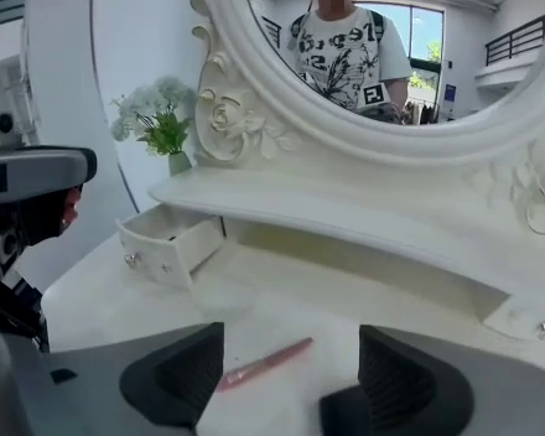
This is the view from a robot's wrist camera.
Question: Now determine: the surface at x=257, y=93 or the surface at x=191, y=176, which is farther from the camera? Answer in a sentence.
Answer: The surface at x=191, y=176 is the more distant one.

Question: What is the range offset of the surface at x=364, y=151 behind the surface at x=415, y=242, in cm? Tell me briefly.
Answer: Around 6.3 centimeters, I think.

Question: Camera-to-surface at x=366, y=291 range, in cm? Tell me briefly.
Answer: Roughly 21.4 centimeters.

